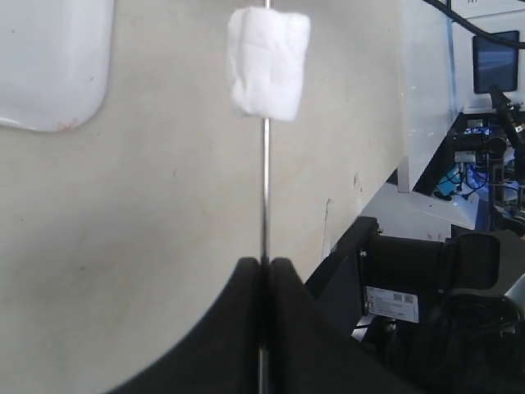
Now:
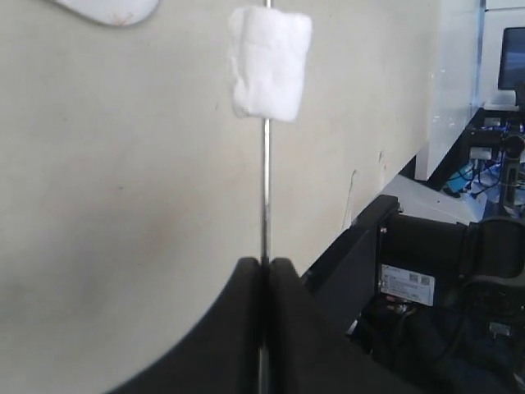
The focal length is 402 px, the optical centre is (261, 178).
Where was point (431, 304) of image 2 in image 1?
[416, 321]
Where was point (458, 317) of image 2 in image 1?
[444, 331]
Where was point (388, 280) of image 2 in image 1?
[374, 301]
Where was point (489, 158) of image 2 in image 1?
[473, 160]
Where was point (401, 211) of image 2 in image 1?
[381, 231]
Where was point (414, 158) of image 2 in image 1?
[395, 171]
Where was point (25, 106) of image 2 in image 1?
out of view
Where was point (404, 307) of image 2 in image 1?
[393, 325]
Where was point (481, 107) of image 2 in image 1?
[461, 111]
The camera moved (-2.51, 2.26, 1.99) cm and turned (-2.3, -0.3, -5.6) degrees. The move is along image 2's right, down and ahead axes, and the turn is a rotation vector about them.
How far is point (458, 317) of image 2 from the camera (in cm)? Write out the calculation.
Match in image 1: (444, 331)
Lens distortion: small
With the camera's turn undone = (444, 331) rotated by (2.3, 0.3, 5.6) degrees = (429, 330)
Shift in x = 429 − 458 = -29 px
Pixels from centre = 429 − 261 = 168 px
Depth = (focal length × move right − pixels from centre × move ahead) ÷ shift = (402 × (-2.51) − 168 × 1.99) ÷ (-29) = (-1009.02 − 334.32) ÷ (-29) = -1343.34 ÷ (-29) = 46.3 cm
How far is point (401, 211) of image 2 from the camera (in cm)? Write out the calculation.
Match in image 1: (381, 231)
Lens distortion: small
With the camera's turn undone = (381, 231) rotated by (2.3, 0.3, 5.6) degrees = (378, 226)
Shift in x = 378 − 401 = -23 px
Pixels from centre = 378 − 261 = 117 px
Depth = (focal length × move right − pixels from centre × move ahead) ÷ shift = (402 × (-2.51) − 117 × 1.99) ÷ (-23) = (-1009.02 − 232.83) ÷ (-23) = -1241.85 ÷ (-23) = 54.0 cm
